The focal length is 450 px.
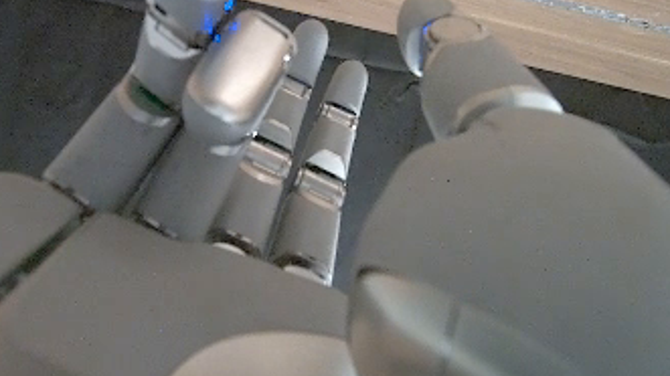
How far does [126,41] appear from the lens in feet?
1.984

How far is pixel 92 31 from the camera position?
59.7 centimetres

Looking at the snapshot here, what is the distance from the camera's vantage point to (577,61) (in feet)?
2.253

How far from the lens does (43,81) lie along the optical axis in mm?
597

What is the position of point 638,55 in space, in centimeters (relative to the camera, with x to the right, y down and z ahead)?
(36.8, -15.6, 60.9)

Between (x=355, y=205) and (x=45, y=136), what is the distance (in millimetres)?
475

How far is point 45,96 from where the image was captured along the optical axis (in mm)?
600

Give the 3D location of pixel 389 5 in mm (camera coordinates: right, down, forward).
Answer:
(65, -213, 563)

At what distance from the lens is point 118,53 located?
0.605m

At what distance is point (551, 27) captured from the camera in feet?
1.828

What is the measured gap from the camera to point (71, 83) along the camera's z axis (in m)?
0.602

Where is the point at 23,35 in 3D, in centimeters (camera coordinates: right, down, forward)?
(-45.7, -20.5, 58.5)

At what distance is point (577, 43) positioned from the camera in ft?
1.959
